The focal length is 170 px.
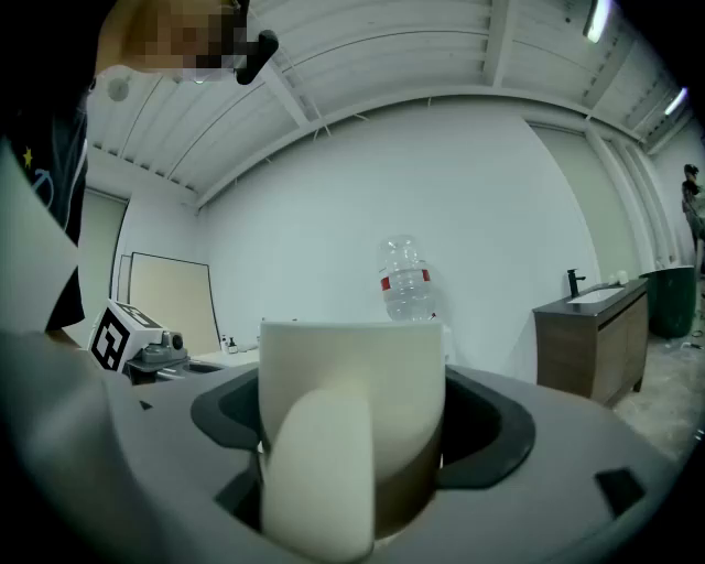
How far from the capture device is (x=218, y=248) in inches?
65.89

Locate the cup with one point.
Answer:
(353, 398)

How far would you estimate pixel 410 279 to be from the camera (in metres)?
0.698

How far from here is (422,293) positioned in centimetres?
69.0
